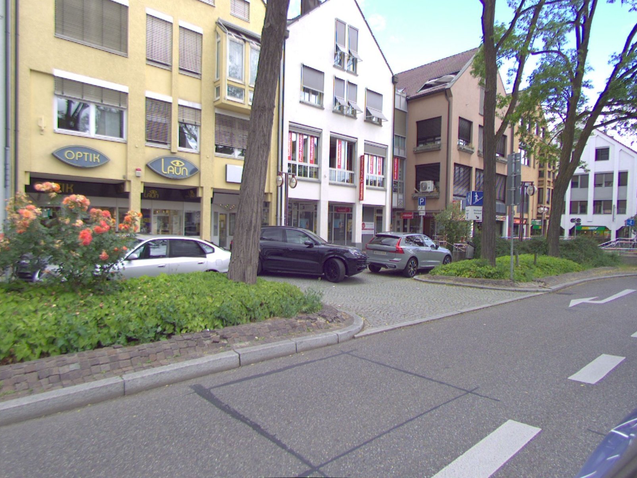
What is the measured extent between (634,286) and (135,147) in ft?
60.0

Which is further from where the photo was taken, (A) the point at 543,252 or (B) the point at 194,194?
(B) the point at 194,194

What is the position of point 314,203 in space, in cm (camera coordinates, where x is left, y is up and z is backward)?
(23, 208, -2419)

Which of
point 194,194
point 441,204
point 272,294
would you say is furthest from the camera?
point 441,204

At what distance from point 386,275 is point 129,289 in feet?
35.0

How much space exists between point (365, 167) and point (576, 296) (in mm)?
16311

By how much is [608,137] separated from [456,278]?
169 ft

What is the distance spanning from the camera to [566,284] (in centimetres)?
1249

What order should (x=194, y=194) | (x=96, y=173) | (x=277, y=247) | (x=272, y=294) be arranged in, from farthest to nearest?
(x=194, y=194), (x=96, y=173), (x=277, y=247), (x=272, y=294)

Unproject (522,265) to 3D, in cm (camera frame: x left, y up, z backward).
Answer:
(-695, -87, -1376)

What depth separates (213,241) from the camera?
10.3 m

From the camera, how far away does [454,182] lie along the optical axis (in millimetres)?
28681

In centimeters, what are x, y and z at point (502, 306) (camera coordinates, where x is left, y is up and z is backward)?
(-402, -143, -878)

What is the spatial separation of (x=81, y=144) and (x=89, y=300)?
1260 centimetres

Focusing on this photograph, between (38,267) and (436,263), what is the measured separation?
1237 centimetres

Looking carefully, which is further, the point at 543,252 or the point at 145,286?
the point at 543,252

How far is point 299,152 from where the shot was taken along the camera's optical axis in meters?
22.3

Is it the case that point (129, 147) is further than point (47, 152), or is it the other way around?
point (129, 147)

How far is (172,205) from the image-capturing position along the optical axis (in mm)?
19806

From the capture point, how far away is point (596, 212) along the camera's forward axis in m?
51.7

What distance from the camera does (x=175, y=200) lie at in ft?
65.2

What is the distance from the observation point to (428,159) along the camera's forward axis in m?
29.7

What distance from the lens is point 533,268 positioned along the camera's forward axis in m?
14.0
